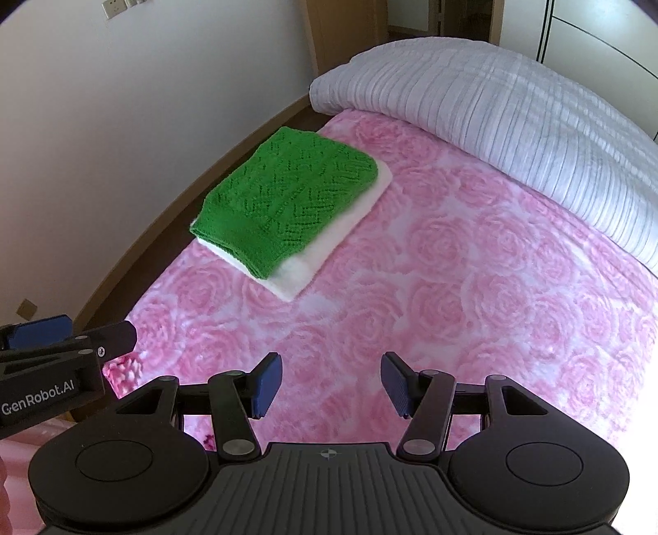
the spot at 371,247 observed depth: 52 cm
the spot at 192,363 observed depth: 44 cm
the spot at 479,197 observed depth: 55 cm
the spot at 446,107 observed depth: 55 cm
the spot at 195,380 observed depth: 43 cm
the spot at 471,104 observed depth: 53 cm
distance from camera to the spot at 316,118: 149 cm
